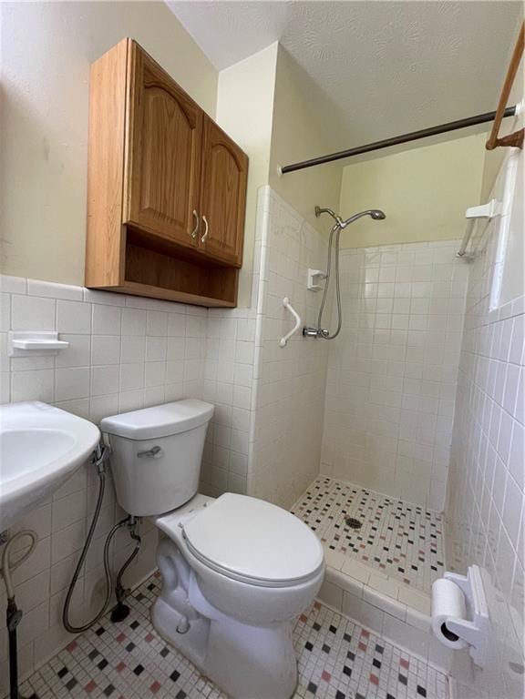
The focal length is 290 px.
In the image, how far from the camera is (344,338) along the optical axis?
2.13 metres

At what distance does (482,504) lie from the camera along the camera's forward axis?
2.47ft

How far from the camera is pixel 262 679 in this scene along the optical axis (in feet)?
2.89

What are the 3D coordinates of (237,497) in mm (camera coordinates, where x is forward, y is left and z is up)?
(1111, 97, -574)

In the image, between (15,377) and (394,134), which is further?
(394,134)

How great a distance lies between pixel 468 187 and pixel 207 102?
1557mm

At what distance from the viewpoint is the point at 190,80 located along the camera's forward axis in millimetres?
1264

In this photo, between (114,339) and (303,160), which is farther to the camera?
(303,160)

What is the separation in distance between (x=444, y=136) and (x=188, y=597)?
105 inches

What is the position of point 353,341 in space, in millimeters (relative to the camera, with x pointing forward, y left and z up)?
(2105, -666, 57)

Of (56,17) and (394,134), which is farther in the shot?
(394,134)

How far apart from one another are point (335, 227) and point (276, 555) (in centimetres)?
170

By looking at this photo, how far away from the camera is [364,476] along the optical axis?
2066mm

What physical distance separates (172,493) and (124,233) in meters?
0.93

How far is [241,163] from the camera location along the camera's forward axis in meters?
1.27

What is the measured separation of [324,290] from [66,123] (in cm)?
153

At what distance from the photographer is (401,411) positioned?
76.7 inches

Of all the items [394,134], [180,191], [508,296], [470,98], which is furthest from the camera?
[394,134]

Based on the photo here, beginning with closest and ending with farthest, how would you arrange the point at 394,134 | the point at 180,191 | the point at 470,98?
the point at 180,191 < the point at 470,98 < the point at 394,134

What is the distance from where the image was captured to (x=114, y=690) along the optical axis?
2.91 ft

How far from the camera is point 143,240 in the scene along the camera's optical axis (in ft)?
3.52

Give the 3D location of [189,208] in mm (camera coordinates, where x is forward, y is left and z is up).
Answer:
(1044, 267, 513)

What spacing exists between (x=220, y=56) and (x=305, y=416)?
6.43 ft
